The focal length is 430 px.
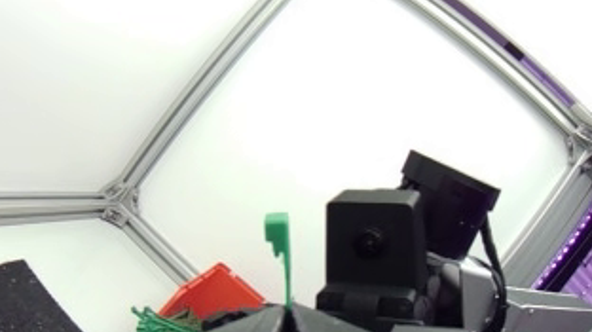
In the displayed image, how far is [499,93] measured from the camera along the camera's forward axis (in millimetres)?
807

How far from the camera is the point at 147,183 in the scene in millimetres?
903

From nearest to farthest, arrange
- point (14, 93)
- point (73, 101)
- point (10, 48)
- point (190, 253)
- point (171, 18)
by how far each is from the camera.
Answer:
point (10, 48)
point (14, 93)
point (73, 101)
point (171, 18)
point (190, 253)

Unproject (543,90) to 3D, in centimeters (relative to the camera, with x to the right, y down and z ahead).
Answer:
(50.1, -16.2, 76.2)

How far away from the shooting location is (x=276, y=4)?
0.855m

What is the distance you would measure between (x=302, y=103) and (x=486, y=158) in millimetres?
388

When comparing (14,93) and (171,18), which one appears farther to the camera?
(171,18)

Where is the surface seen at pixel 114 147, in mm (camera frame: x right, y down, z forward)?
(-352, -41, 787)

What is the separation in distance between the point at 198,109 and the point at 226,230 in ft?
0.865

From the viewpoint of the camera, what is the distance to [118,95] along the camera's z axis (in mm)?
694

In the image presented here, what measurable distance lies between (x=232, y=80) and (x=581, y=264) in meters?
2.451

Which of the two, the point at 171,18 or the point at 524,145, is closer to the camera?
the point at 171,18

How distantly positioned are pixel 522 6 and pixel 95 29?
0.671 m

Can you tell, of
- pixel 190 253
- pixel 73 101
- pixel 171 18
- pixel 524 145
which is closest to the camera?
pixel 73 101

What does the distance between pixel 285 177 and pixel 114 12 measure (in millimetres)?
461

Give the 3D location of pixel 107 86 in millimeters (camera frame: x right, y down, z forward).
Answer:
(-306, -134, 647)

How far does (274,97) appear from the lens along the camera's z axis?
874 millimetres

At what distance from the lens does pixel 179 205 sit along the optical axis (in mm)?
888

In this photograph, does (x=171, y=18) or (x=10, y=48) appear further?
(x=171, y=18)

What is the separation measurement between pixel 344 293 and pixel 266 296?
0.691 metres

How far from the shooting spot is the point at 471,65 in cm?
81.9

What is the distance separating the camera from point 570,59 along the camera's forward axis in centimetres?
62.9

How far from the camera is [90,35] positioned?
0.537 m
